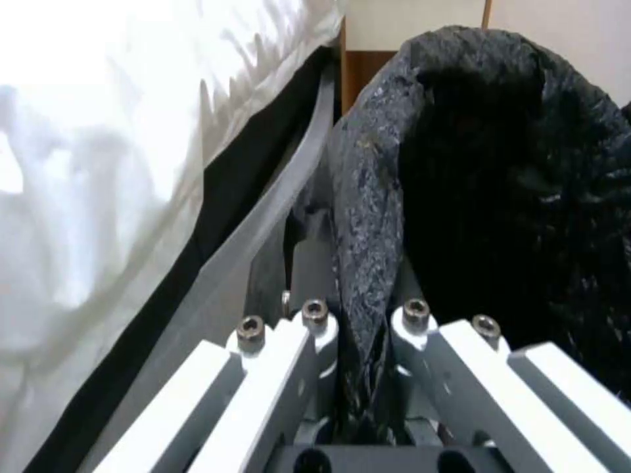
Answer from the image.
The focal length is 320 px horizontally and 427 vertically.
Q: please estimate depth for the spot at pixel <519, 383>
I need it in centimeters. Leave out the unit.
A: 6.7
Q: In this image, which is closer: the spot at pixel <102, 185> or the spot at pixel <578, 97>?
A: spot at pixel <578, 97>
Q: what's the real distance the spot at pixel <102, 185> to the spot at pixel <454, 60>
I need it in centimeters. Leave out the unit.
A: 24.4
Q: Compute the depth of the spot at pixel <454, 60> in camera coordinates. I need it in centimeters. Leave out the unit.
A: 14.0
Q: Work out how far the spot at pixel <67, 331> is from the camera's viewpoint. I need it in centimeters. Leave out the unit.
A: 23.5
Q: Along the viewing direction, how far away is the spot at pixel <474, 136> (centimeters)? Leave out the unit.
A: 16.4
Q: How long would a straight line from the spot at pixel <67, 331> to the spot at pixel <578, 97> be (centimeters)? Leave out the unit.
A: 34.0
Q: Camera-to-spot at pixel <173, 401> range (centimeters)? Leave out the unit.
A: 7.1
